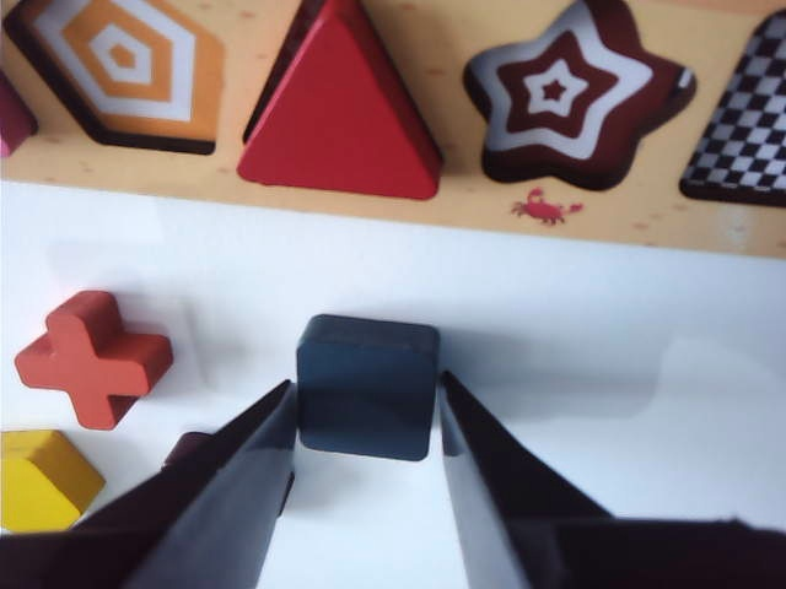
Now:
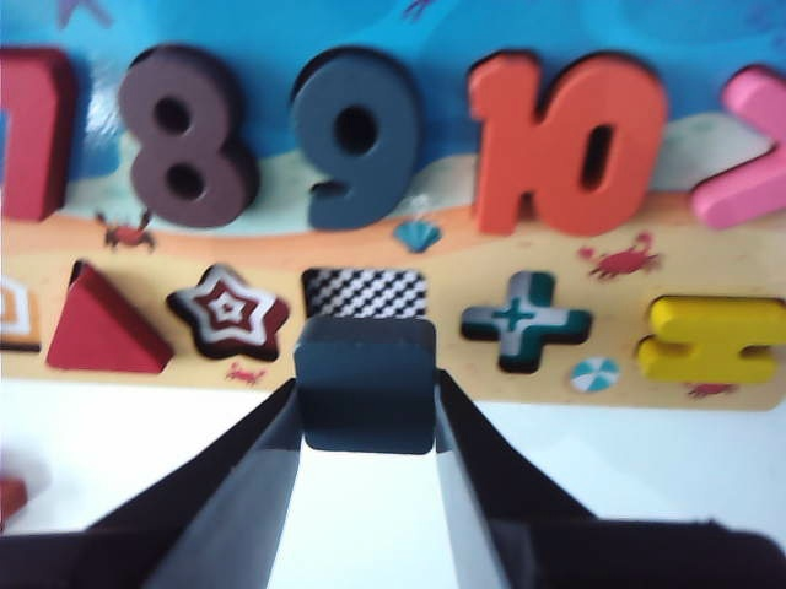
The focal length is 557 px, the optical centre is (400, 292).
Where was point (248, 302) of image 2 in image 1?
[597, 81]
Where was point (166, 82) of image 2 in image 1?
out of view
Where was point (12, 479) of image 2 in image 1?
[155, 336]
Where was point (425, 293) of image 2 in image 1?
out of view
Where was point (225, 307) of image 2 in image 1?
[550, 88]
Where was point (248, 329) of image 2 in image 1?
[574, 132]
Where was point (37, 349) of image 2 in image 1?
[205, 148]
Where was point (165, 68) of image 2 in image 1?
out of view
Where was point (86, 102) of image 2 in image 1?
out of view
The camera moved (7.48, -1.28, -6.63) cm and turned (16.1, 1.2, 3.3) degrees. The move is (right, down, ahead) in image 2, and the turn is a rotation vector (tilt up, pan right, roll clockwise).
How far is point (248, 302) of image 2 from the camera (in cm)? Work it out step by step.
Match in image 1: (597, 81)
Lens distortion: small
Corrected for the turn = (597, 81) rotated by (-16.1, -1.2, -3.3) degrees = (565, 238)
Shift in x = 565 - 248 = 317 px
Pixels from centre = 565 - 400 = 165 px
Depth = (focal length * move right - pixels from centre * move ahead) / shift = (557 * 7.48 - 165 * (-6.63)) / 317 = (4166.36 - (-1093.95)) / 317 = 5260.31 / 317 = 16.6 cm
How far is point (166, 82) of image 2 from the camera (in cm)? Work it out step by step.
Match in image 1: out of view, so can't triangulate
Estimated depth ~ 11.9 cm
